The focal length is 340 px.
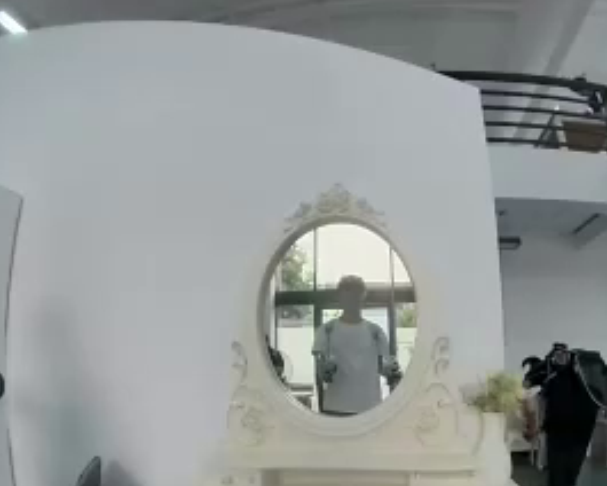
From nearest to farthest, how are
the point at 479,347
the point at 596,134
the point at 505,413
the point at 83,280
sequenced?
the point at 505,413 → the point at 479,347 → the point at 83,280 → the point at 596,134

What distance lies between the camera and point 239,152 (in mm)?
1180

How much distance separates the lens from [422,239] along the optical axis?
37.64 inches

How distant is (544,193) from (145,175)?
2549mm

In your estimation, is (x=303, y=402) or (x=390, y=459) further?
(x=303, y=402)

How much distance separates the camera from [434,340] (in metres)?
0.840

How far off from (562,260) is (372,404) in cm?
349.7

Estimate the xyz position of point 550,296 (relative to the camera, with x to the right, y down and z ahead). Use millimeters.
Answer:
(2610, 432, 3099)

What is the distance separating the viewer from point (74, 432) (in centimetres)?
103.2

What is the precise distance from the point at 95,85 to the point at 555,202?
2928 mm

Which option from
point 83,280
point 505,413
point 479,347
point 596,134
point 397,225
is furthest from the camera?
point 596,134

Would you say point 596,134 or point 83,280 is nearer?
point 83,280

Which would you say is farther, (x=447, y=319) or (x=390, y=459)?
(x=447, y=319)

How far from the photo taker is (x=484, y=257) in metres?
0.915

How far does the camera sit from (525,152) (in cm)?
244.9

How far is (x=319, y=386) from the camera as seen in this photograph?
0.927 metres

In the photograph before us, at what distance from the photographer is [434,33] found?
3727mm

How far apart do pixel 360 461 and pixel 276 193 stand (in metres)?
0.806

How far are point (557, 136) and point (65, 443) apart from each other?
12.726 ft

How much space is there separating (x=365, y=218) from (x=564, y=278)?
339.0cm

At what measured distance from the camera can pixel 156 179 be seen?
121.5 cm

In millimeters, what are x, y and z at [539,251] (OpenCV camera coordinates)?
(2503, -48, 3262)

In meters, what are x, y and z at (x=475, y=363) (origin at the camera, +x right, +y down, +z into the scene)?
(0.463, 0.308, 0.817)
